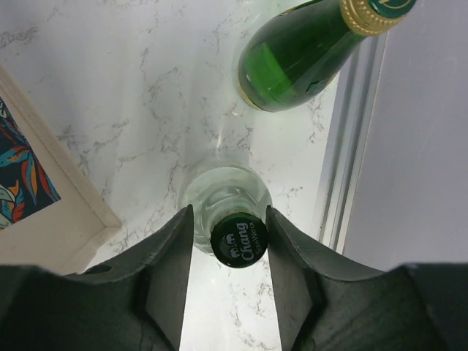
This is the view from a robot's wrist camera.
Vertical direction in the photo, the green-capped bottle at column 297, row 51 to the beverage at column 228, row 195: down.
Horizontal side of the green-capped bottle at column 297, row 51 where the fingertips appear: left
